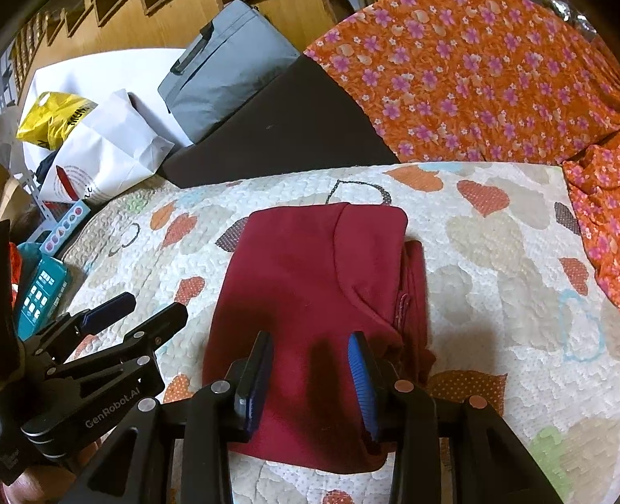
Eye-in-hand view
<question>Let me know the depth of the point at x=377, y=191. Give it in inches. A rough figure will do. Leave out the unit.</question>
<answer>15</answer>
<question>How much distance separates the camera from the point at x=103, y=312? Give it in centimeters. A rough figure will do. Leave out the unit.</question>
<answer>14</answer>
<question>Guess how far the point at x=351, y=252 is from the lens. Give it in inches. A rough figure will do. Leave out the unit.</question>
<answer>9</answer>
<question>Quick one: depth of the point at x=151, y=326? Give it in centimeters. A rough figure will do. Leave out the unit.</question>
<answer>13</answer>
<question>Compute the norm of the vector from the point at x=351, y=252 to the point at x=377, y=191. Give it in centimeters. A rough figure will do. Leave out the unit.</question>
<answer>20</answer>
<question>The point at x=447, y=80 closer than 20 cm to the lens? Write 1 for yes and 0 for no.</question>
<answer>0</answer>
